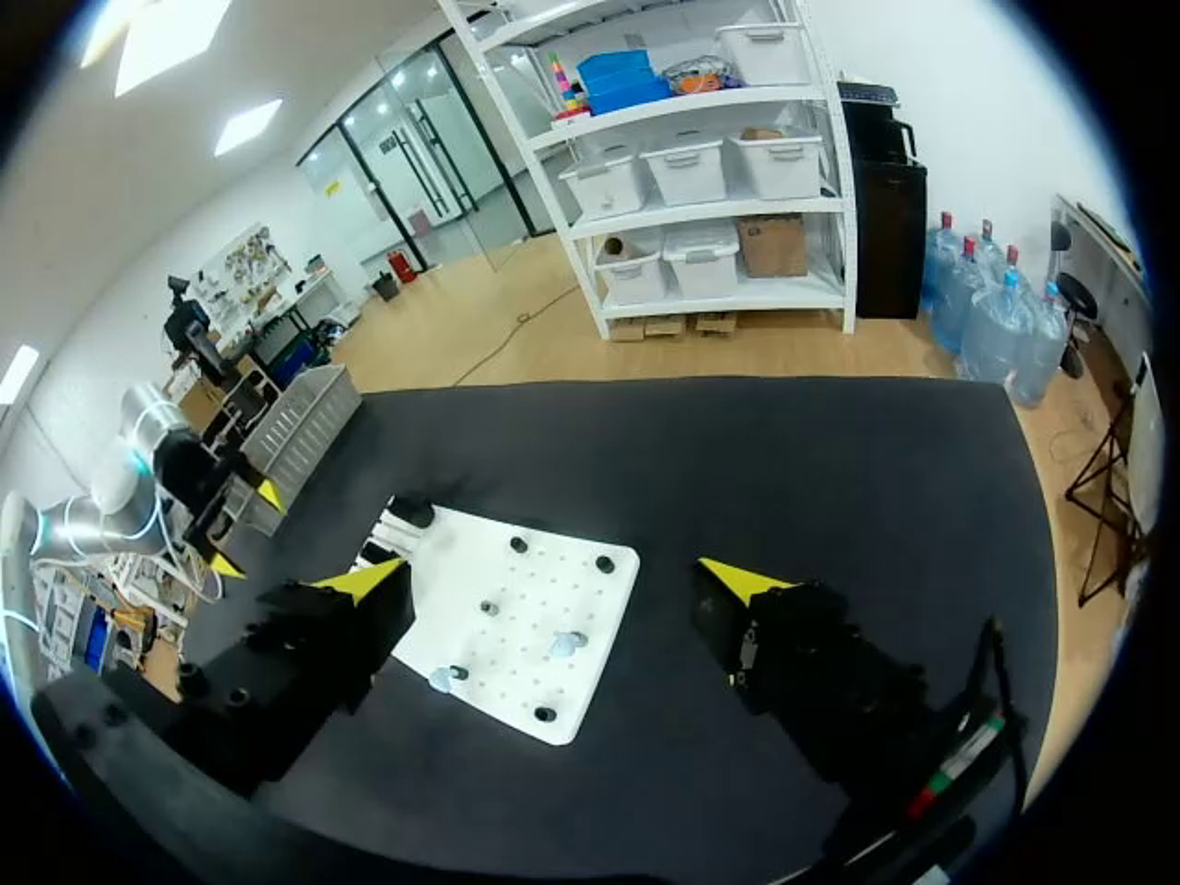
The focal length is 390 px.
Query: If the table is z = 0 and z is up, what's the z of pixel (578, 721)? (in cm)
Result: 0.0 cm.
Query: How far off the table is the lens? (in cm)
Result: 27.0 cm.
